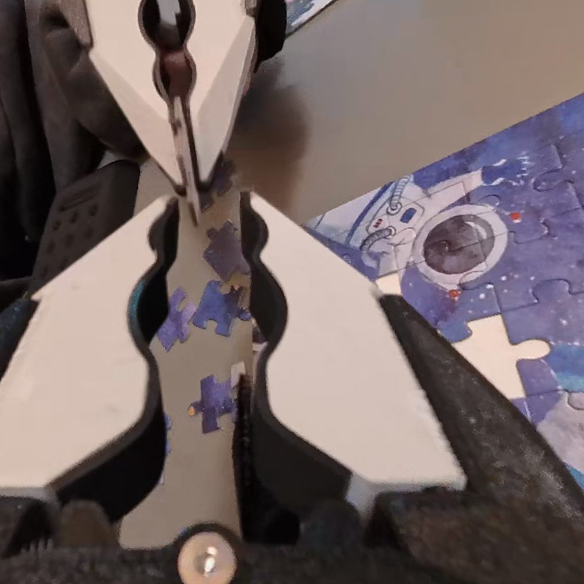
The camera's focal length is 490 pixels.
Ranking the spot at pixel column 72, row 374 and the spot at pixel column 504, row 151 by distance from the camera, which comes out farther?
the spot at pixel column 504, row 151

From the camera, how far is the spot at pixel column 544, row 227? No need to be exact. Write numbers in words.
seven inches

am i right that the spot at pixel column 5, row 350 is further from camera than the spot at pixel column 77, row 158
no

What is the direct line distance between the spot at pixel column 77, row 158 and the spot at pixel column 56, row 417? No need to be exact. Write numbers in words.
sixteen inches

